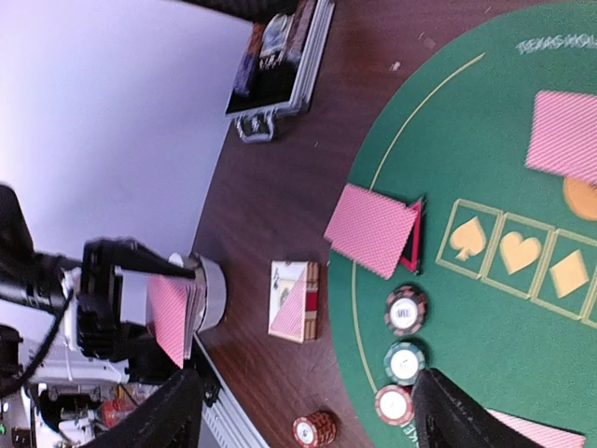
The gap between the jaw tips and the card at 562,149 is about 0.24 metres.
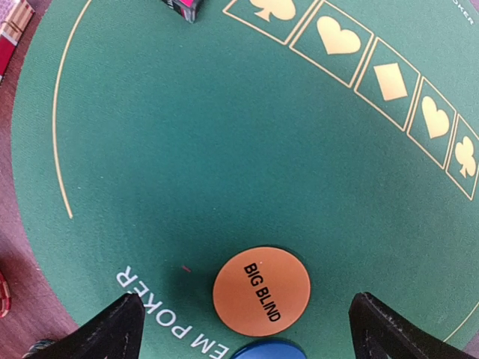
The gap between the jaw tips and the blue button is about 0.05 metres.
